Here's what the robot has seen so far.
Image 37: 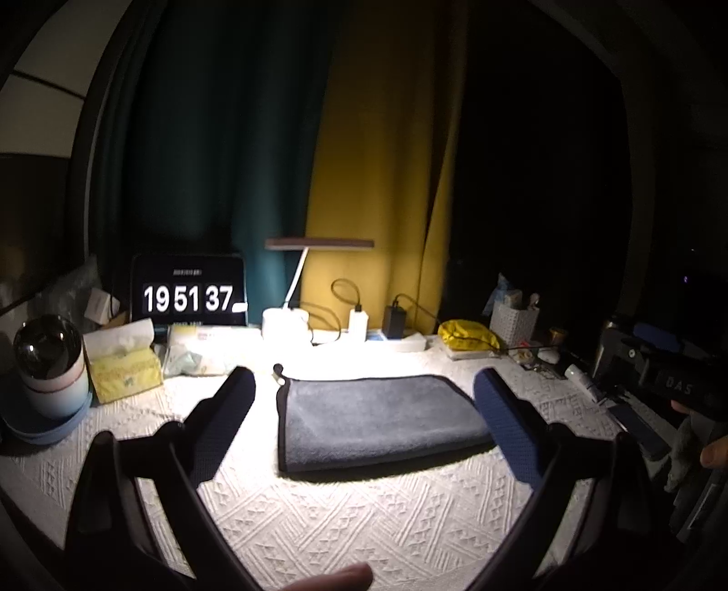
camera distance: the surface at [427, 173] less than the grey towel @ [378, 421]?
no

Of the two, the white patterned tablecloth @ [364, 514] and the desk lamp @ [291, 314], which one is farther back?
I'd go with the desk lamp.

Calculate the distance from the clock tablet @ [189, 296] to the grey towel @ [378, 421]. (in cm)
~42.2 cm

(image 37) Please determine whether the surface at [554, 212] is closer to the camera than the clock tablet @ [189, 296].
no

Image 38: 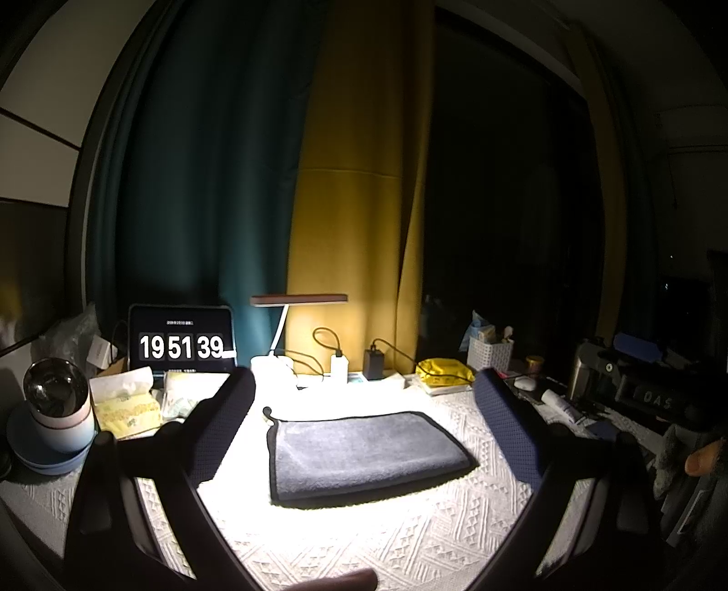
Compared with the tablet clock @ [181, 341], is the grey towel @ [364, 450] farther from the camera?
no

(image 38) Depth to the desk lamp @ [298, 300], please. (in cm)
Approximately 41.4 cm.

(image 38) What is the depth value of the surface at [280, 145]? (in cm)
56.0 cm or so.

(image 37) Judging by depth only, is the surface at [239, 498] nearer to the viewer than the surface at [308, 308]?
yes

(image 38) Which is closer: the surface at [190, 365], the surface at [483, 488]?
The nearer one is the surface at [483, 488].

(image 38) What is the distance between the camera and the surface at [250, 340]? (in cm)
60.2 cm from the camera.

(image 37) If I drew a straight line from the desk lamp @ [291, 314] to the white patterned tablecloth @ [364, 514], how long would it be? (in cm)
roughly 40.3 cm

